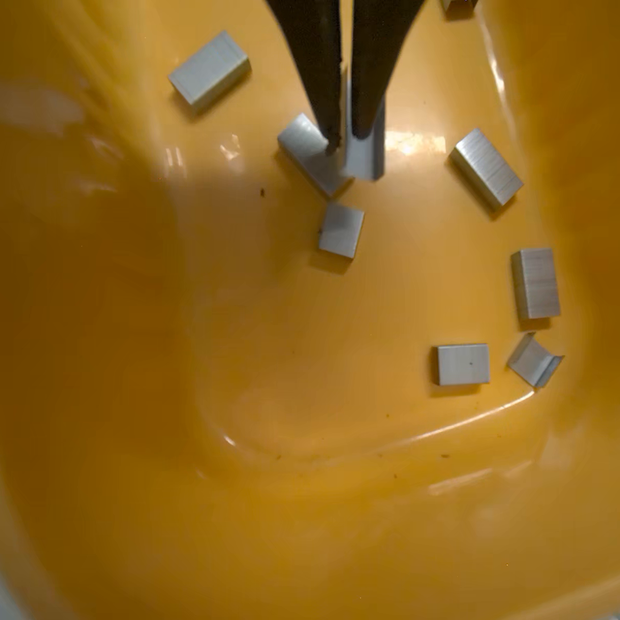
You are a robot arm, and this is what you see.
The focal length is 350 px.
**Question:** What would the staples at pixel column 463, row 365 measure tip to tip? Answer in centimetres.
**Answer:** 1.8 centimetres

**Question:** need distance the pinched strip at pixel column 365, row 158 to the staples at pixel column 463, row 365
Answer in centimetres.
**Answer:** 7.6 centimetres

